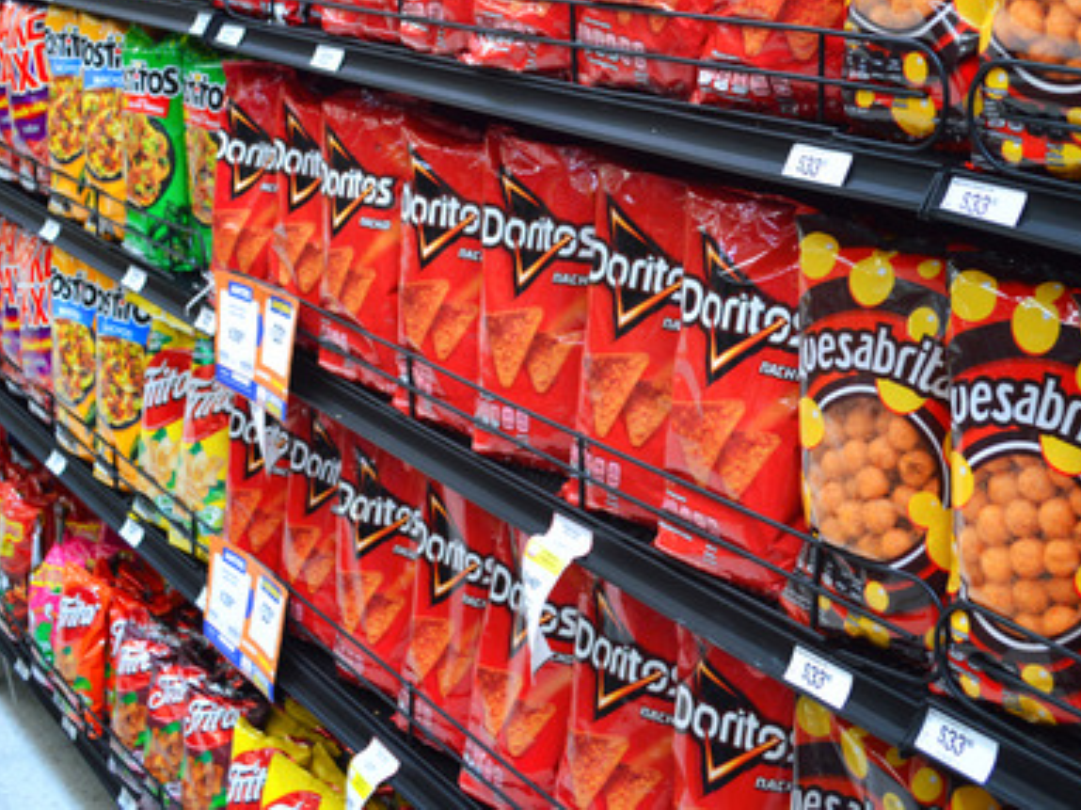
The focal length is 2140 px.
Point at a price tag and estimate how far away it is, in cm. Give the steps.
Location: (546, 577)
Edge pixels: (529, 667), (563, 515)
Size in the image = sqrt((563 - 529)**2 + (667 - 515)**2) = 156 px
Real size ~ 14.7 cm
Depth = focal length * real size / size in the image = 2140 * 14.7 / 156 = 201.7 cm
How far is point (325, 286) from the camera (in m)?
2.530
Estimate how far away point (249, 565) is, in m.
2.727
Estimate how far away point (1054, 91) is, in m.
1.542
